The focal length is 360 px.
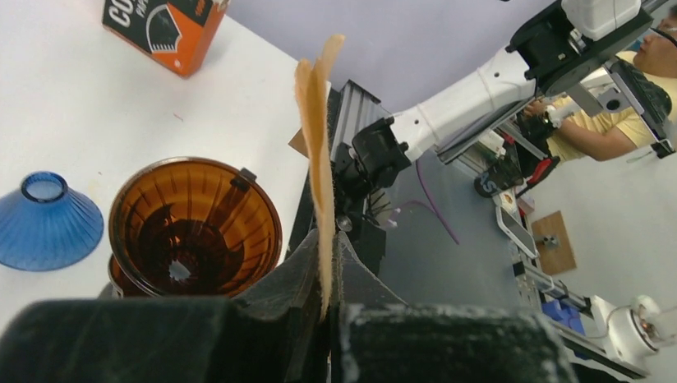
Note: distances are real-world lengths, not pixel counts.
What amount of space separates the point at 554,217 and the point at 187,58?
2740mm

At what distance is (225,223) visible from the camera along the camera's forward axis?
0.28 metres

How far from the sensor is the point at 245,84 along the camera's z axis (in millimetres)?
632

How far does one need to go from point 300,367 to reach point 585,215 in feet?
9.32

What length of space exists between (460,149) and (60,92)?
760 millimetres

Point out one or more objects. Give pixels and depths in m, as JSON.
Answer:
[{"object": "box", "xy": [166, 24], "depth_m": 0.503}, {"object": "blue cone", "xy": [43, 221], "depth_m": 0.314}]

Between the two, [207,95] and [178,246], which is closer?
[178,246]

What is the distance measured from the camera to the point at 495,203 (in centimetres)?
92.0

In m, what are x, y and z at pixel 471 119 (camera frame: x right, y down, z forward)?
(0.183, -0.099, 0.489)

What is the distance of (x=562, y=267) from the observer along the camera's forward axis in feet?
7.56

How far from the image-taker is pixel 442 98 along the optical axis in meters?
0.50

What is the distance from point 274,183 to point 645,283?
2.25 meters

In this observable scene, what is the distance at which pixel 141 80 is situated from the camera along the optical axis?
1.686ft

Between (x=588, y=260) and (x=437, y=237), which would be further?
(x=588, y=260)

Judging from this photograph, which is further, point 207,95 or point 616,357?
point 616,357

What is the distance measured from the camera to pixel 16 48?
0.44 metres

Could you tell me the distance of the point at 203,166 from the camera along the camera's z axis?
25.6 cm

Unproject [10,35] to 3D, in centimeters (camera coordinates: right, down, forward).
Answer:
(-40.2, -19.1, 44.0)
